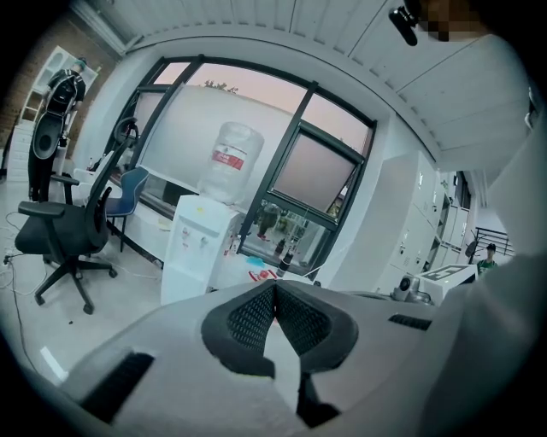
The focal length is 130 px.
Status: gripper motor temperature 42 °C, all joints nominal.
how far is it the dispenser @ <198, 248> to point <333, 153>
~5.3 ft
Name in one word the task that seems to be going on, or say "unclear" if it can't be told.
Unclear
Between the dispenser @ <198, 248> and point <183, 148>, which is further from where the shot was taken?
point <183, 148>
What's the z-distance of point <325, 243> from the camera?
~4.8 ft
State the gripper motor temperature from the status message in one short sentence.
The gripper motor temperature is 42 °C.
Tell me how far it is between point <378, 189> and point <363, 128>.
~3.3 ft
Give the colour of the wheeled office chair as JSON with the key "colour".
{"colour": "black"}
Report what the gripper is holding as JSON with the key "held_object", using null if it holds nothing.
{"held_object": null}
